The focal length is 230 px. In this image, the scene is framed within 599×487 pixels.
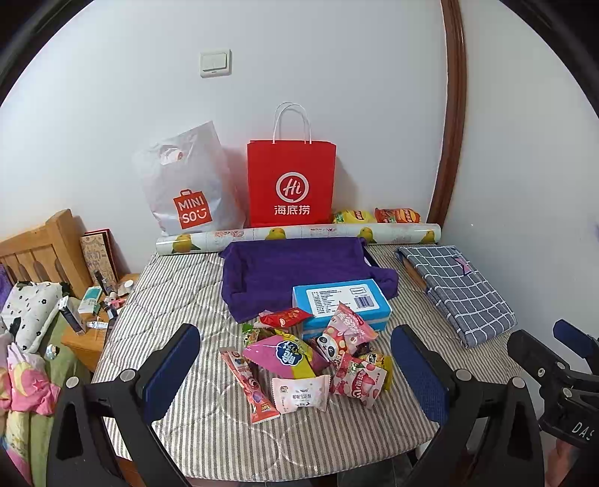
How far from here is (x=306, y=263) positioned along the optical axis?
1.823ft

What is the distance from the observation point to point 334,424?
248 mm

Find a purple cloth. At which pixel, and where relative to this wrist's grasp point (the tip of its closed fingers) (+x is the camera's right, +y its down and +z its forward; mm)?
(296, 268), offset (2, -17, 411)

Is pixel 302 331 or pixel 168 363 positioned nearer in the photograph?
pixel 168 363

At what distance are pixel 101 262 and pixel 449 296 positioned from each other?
3.628ft

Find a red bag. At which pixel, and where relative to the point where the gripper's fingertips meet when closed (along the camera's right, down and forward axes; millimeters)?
(291, 183), offset (-10, -232, 440)

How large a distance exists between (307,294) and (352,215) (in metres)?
0.41

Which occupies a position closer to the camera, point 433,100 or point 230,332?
point 230,332

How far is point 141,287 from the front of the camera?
0.45 m

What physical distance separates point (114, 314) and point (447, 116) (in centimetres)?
135.5

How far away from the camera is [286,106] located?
546mm

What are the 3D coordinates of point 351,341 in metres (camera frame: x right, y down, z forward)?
(0.080, 0.116, 0.308)

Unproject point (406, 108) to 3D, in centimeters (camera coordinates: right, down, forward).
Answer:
(36.7, -50.0, 57.3)

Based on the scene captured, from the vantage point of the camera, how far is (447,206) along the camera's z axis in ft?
2.40

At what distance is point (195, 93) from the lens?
0.48 metres

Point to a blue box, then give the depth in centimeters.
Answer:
(341, 304), 33.8 centimeters

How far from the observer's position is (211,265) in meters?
0.54

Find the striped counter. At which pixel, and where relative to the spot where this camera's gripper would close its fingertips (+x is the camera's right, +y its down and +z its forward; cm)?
[210,431], offset (-11.2, 19.1, 9.7)

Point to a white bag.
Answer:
(187, 187)

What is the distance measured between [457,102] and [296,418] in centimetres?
99.3

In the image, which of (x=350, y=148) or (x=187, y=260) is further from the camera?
(x=350, y=148)

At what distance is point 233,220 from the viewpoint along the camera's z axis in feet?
1.98
